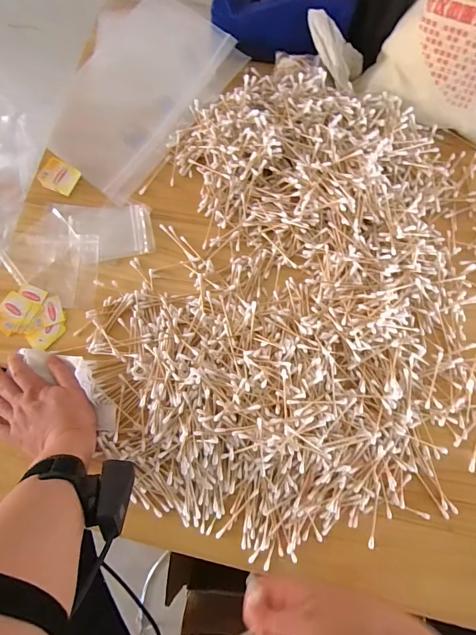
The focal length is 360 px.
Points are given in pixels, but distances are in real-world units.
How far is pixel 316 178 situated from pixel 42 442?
470mm

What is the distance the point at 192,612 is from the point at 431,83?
2.684 feet

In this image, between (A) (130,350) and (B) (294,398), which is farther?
(A) (130,350)

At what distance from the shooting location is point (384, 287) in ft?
1.536

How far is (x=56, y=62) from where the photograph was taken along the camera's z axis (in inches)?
33.19

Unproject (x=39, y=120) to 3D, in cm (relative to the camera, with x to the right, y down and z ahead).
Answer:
(-46.0, -45.7, 83.9)

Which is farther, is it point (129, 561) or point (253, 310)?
point (129, 561)

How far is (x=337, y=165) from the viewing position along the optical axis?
47.9cm

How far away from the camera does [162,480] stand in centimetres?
43.1

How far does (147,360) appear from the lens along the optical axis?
0.460 meters

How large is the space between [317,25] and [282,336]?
42.7cm

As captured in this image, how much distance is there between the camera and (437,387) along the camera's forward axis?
0.455 m

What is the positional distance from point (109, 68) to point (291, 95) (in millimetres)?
305

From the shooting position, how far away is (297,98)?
0.506 meters

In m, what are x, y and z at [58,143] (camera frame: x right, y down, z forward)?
(-0.270, -0.261, 0.542)

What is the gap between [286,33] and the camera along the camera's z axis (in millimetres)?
540

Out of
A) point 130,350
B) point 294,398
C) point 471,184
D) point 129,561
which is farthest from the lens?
point 129,561

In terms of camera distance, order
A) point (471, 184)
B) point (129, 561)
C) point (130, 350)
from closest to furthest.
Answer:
point (130, 350), point (471, 184), point (129, 561)

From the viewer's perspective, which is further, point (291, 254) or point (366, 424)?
point (291, 254)

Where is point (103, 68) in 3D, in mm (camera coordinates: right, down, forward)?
(-216, -401, 582)

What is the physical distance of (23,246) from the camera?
0.524 metres

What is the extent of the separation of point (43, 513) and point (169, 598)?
0.355 m

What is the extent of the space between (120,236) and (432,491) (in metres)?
0.517
